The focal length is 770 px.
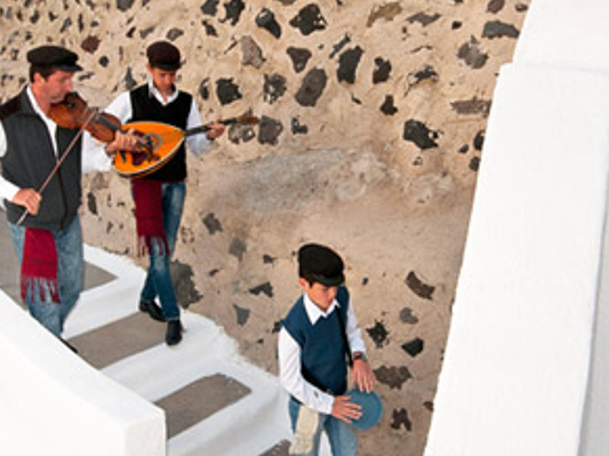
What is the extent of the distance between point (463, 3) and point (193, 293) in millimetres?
2736

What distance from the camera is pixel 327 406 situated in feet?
11.2

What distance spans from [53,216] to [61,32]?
13.7ft

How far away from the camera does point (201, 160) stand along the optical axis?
5925mm

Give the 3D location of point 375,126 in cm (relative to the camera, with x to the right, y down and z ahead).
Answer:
(47, -67, 512)

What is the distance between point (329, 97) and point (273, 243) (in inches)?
43.1

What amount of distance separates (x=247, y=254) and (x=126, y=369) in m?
1.18

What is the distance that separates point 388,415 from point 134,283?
224 cm

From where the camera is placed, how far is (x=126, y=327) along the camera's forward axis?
17.3 feet

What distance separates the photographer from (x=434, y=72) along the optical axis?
4893 mm

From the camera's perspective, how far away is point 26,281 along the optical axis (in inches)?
160

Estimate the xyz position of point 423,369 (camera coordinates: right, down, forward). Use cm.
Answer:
(69, 82, 442)

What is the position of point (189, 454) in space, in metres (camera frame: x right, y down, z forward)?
(-0.63, 1.24, 4.16)

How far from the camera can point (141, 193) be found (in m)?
4.74

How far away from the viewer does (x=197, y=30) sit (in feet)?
20.7

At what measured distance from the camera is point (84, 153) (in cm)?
414

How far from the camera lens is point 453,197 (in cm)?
466
